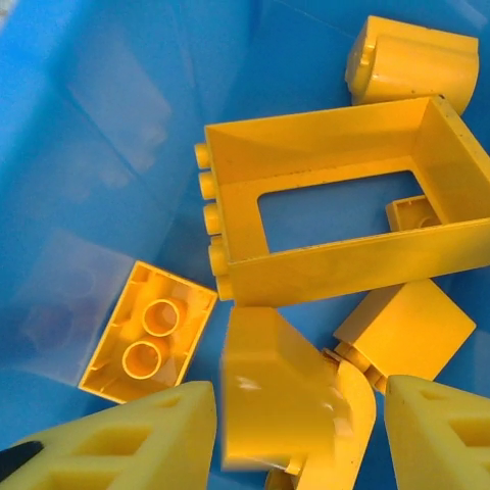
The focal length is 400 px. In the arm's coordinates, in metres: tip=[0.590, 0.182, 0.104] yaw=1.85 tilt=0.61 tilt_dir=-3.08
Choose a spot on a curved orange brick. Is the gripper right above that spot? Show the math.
Curved orange brick: pixel (284, 403)
Going straight down, the gripper lands at: (299, 395)
Error right in the image: about -0.003 m
Error up in the image: about -0.001 m
Image right, in the arm's axes = (cos(yaw), sin(yaw)) = (cos(1.85), sin(1.85)) = (-0.276, 0.961)
Image up, in the arm's axes = (-sin(yaw), cos(yaw)) = (-0.961, -0.276)
Move = error right * image right + error up * image up = -0.003 * (-0.276, 0.961) + (-0.001) * (-0.961, -0.276) = (0.002, -0.003) m
Target = tip + move = (0.590, 0.182) + (0.002, -0.003) = (0.592, 0.179) m
Length of the move = sqrt(0.002^2 + (-0.003)^2) = 0.004 m
Lined up (within 0.02 m)? 0.004 < 0.02, so yes
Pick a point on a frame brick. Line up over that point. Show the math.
Frame brick: pixel (360, 204)
Going straight down, the gripper lands at: (299, 395)
Error right in the image: about 0.040 m
Error up in the image: about 0.067 m
Image right, in the arm's axes = (cos(yaw), sin(yaw)) = (cos(1.85), sin(1.85)) = (-0.276, 0.961)
Image up, in the arm's axes = (-sin(yaw), cos(yaw)) = (-0.961, -0.276)
Move = error right * image right + error up * image up = 0.040 * (-0.276, 0.961) + 0.067 * (-0.961, -0.276) = (-0.075, 0.020) m
Target = tip + move = (0.590, 0.182) + (-0.075, 0.020) = (0.515, 0.202) m
Length of the move = sqrt((-0.075)^2 + 0.020^2) = 0.078 m
Lined up before the move (within 0.02 m)? 0.078 >= 0.02, so no
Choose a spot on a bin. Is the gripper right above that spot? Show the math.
Bin: pixel (59, 153)
Going straight down, the gripper lands at: (299, 395)
Error right in the image: about -0.047 m
Error up in the image: about 0.050 m
Image right, in the arm's axes = (cos(yaw), sin(yaw)) = (cos(1.85), sin(1.85)) = (-0.276, 0.961)
Image up, in the arm's axes = (-sin(yaw), cos(yaw)) = (-0.961, -0.276)
Move = error right * image right + error up * image up = -0.047 * (-0.276, 0.961) + 0.050 * (-0.961, -0.276) = (-0.035, -0.059) m
Target = tip + move = (0.590, 0.182) + (-0.035, -0.059) = (0.555, 0.123) m
Length of the move = sqrt((-0.035)^2 + (-0.059)^2) = 0.069 m
Lined up (within 0.02 m)? 0.069 >= 0.02, so no
